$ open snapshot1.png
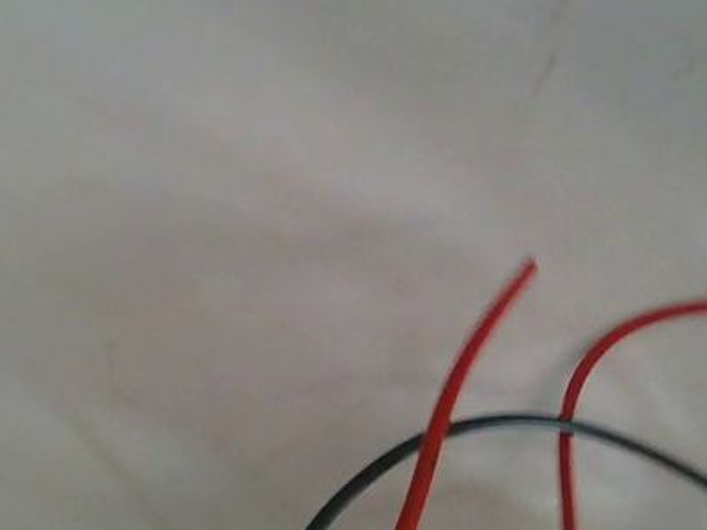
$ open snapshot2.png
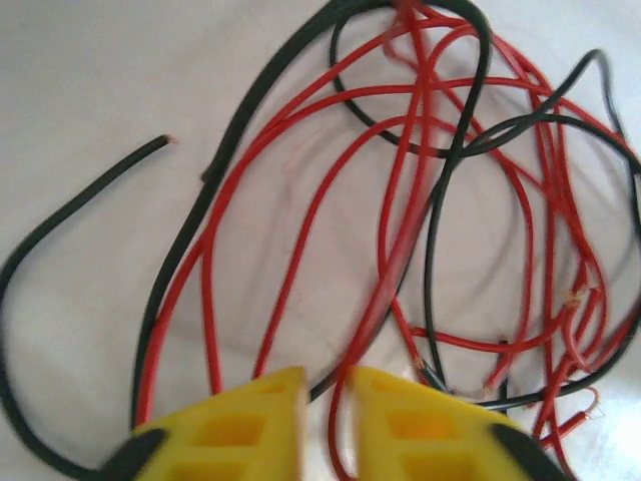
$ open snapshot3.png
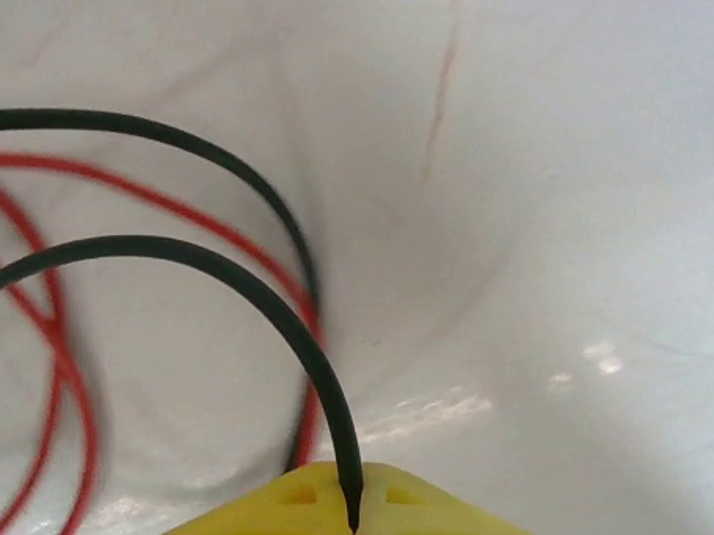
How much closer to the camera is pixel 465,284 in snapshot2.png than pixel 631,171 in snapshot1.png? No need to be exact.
0.05 m
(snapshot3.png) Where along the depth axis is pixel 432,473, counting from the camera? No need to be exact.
0.15 m
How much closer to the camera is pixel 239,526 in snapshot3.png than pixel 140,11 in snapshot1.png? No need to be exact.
0.11 m
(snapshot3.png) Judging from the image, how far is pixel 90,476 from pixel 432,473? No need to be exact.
0.08 m
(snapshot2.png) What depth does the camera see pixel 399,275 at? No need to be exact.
0.14 m
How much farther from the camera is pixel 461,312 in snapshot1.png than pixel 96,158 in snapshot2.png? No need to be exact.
0.06 m
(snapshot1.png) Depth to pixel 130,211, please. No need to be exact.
0.17 m
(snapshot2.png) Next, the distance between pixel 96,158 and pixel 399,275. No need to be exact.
0.11 m
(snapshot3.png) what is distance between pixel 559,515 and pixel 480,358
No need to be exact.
0.05 m
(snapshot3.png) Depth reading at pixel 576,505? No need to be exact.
0.15 m
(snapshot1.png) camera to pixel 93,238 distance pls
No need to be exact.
0.16 m
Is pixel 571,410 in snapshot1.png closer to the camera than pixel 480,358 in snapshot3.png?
No
